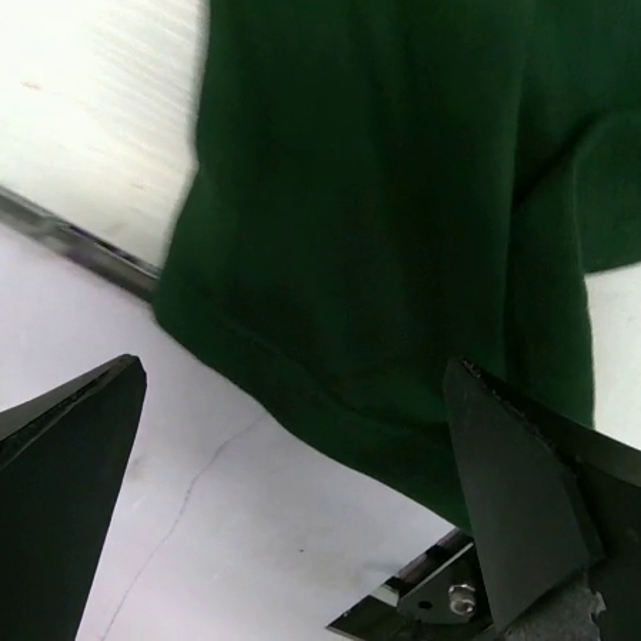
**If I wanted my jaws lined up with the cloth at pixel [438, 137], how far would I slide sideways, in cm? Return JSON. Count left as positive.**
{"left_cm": -3.8}

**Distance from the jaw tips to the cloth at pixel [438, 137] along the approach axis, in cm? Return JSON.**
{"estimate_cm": 4.6}

